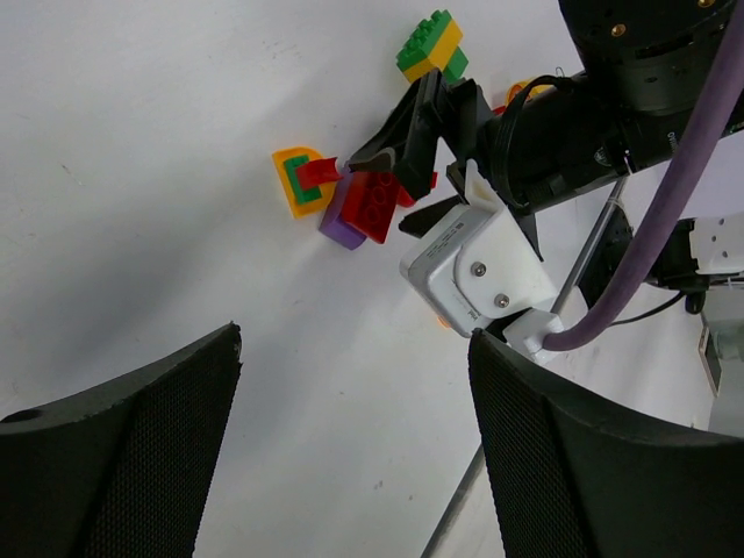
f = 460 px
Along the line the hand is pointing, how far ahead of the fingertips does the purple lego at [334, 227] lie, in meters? Close to 0.158 m.
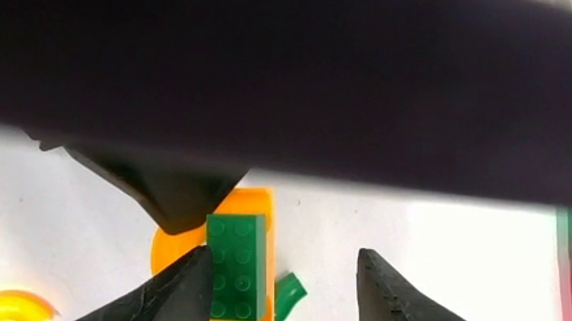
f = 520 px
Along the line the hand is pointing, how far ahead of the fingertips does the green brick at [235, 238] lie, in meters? Close to 0.009 m.
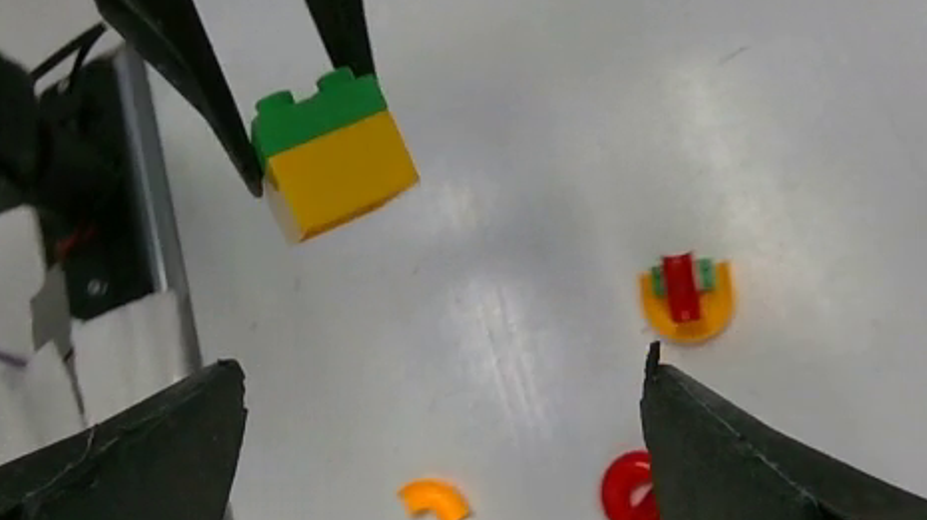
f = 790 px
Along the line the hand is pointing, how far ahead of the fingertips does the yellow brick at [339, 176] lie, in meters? Close to 0.056 m.
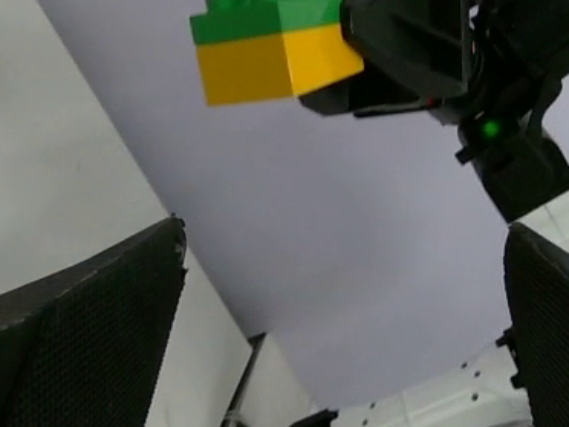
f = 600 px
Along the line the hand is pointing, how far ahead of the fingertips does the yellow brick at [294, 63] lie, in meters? Close to 0.058 m.
